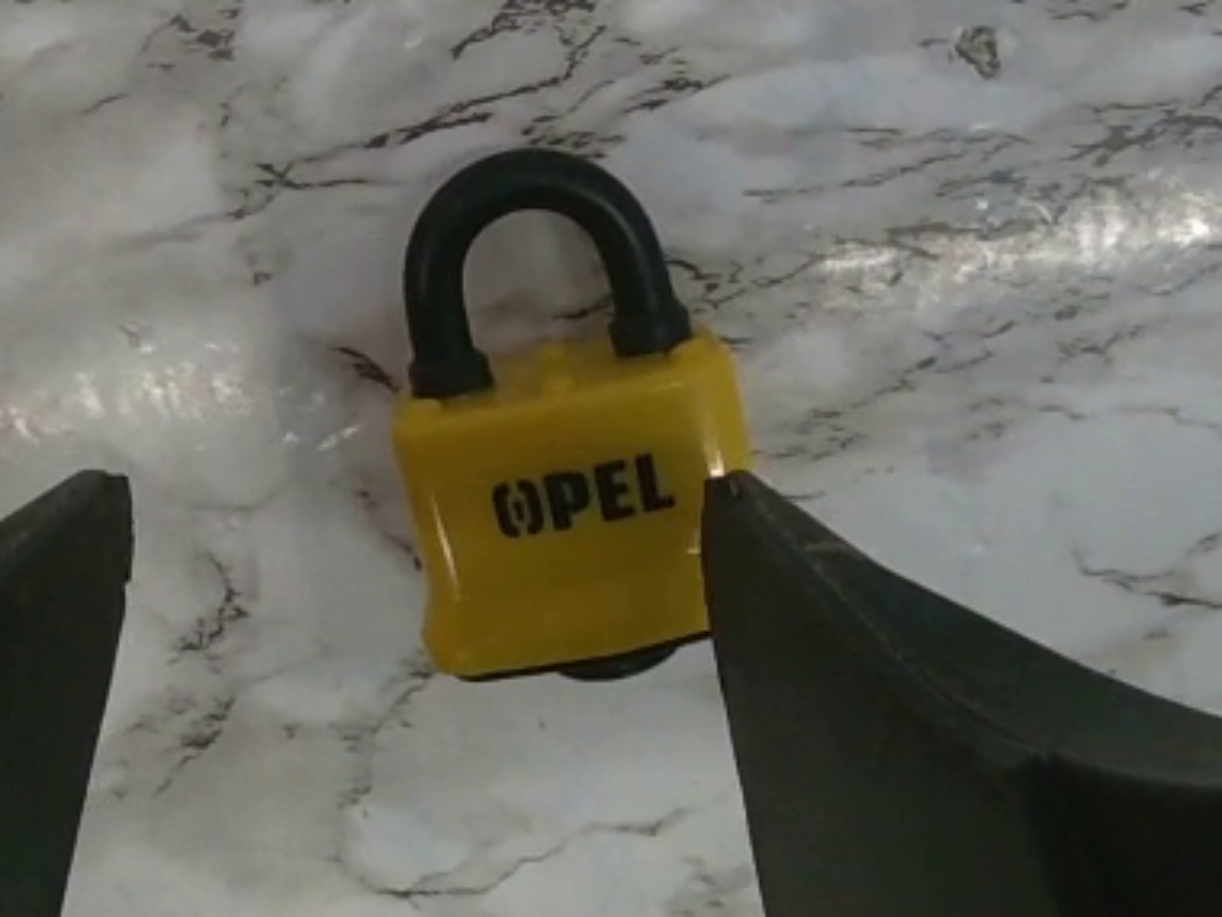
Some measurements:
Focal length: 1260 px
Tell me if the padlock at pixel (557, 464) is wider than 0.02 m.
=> yep
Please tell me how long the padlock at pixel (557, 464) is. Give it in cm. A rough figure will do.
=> 7
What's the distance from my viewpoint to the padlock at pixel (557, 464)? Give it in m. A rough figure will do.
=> 0.16
